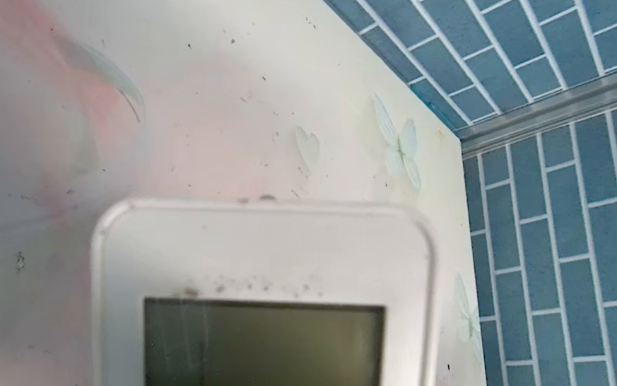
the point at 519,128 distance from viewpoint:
30 inches
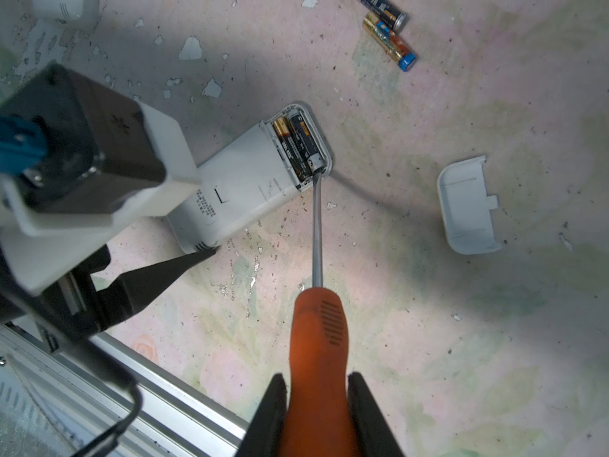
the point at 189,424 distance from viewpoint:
9 inches
